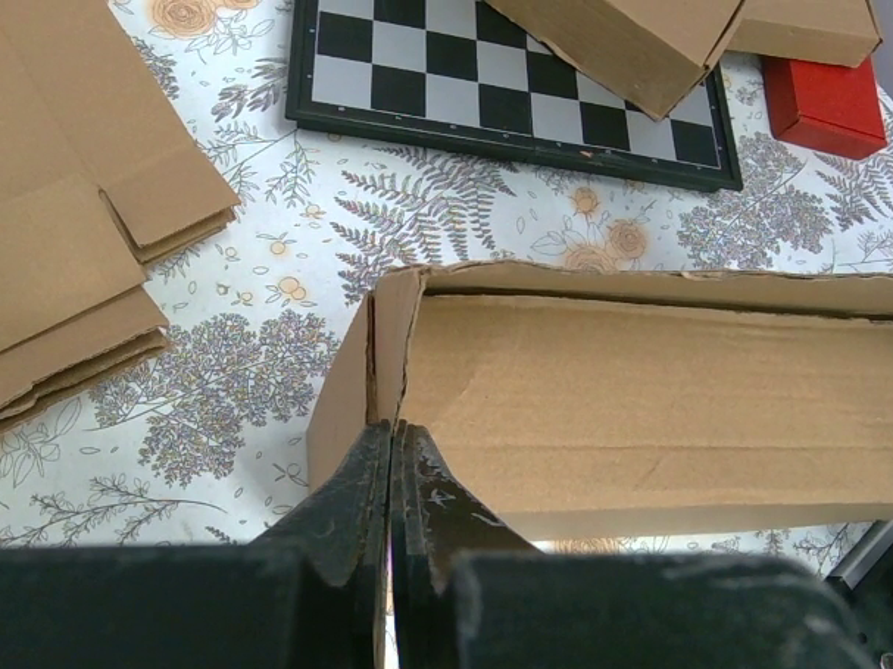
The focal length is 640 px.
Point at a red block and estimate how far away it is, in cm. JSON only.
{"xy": [824, 106], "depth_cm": 48.2}
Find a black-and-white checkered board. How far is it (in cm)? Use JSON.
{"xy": [417, 72], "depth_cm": 40.4}
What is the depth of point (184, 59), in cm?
39.0
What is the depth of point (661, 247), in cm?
43.2
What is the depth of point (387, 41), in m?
0.406
